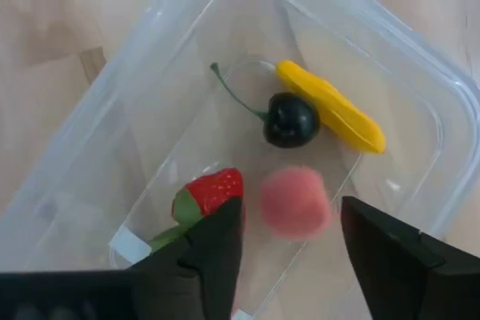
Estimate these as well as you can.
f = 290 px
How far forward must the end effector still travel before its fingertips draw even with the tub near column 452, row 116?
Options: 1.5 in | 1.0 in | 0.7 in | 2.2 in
2.2 in
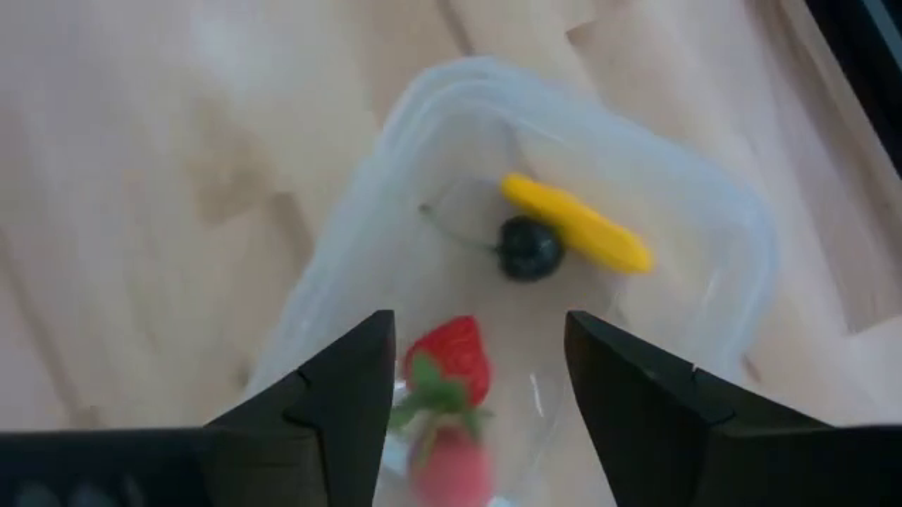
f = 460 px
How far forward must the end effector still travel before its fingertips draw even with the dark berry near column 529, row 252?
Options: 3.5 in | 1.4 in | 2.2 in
2.2 in
